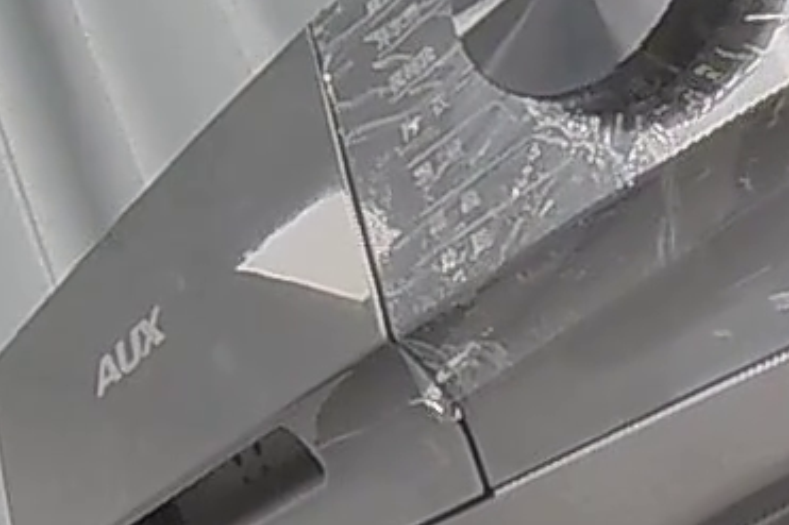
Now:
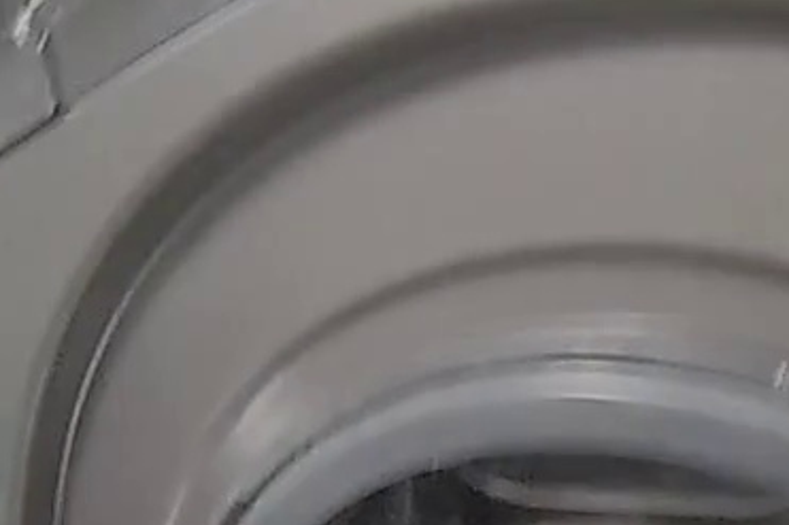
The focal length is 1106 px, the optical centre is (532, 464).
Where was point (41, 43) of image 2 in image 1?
[459, 410]
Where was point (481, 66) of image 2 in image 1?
out of view
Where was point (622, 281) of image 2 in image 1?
out of view
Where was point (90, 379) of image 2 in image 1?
out of view
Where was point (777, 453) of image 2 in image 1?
out of view
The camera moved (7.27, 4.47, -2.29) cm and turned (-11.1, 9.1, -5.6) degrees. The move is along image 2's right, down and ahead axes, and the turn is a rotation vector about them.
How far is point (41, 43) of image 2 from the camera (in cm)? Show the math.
Match in image 1: (459, 410)
Lens distortion: too large to triangulate
Depth by eye ≈ 25.6 cm
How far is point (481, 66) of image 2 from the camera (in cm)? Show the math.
Match in image 1: out of view, so can't triangulate
Depth by eye ≈ 21.2 cm
